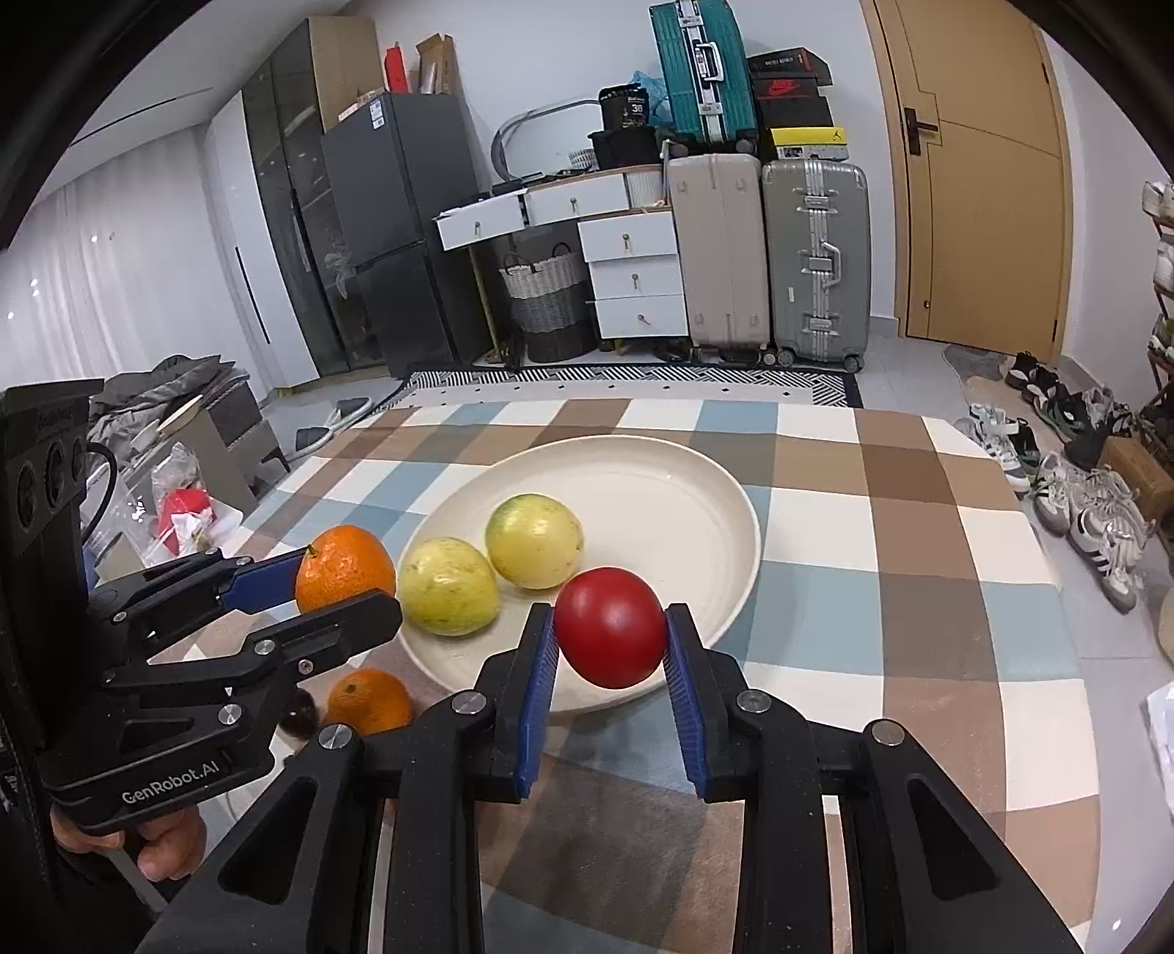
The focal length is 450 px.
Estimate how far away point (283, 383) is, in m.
2.630
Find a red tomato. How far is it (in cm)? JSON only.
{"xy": [609, 617], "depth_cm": 10.6}
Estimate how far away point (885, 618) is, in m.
0.184
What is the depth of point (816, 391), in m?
1.274
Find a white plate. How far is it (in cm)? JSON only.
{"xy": [658, 511], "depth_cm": 26.6}
